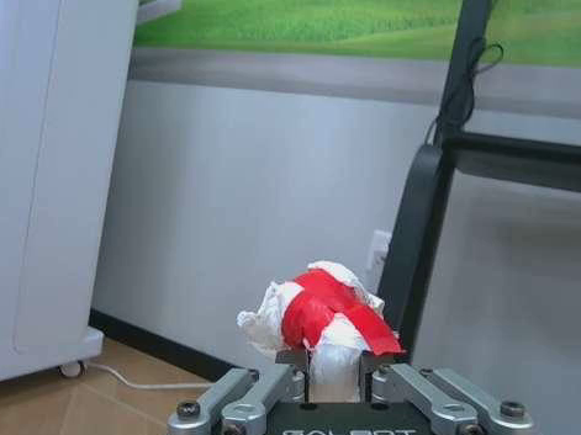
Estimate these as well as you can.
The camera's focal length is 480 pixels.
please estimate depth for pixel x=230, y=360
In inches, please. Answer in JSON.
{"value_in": 44.3}

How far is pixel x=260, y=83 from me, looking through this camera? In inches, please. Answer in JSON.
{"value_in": 44.2}

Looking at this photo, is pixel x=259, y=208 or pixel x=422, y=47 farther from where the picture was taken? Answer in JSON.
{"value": "pixel x=259, y=208"}

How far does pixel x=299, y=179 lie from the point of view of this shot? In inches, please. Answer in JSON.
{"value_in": 42.0}

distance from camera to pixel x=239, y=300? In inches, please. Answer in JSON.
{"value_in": 44.2}

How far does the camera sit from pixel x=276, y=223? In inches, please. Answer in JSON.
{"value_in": 42.8}

